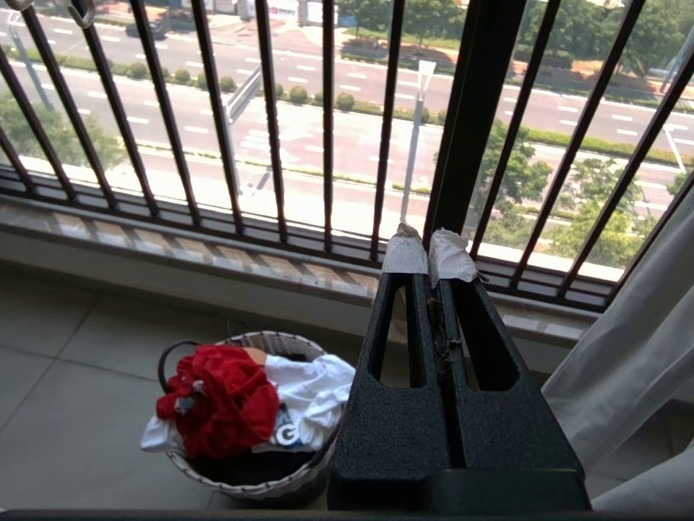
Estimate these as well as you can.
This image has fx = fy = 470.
Assess: is the red garment at (228,422) narrow enough for a finger spread of 0.4 m? Return a boolean.
True
Centring the red garment at (228,422) horizontally in the frame: does it need to travel right or left?
Right
Please state how far the red garment at (228,422) has to travel left/right, up/down and forward/back, in directions relative to the camera, to get to the small round laundry basket at (298,487). Give it in metres. Round it.
Right 0.12 m, down 0.14 m, forward 0.04 m
